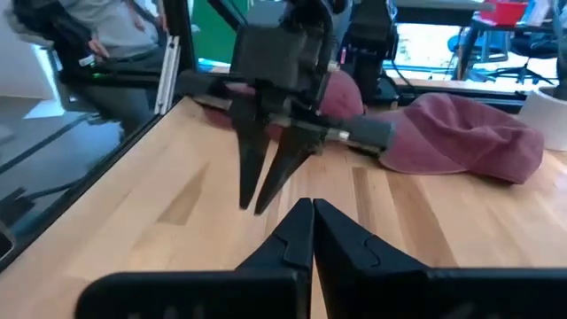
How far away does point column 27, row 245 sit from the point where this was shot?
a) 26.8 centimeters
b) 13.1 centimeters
a) 26.8 centimeters
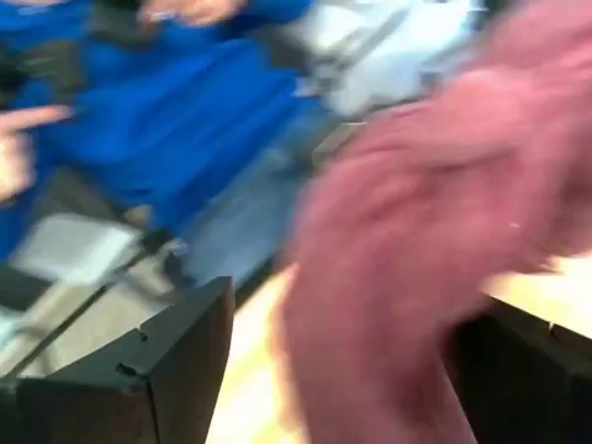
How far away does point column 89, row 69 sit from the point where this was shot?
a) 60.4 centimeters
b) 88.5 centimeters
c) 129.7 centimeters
a) 60.4 centimeters
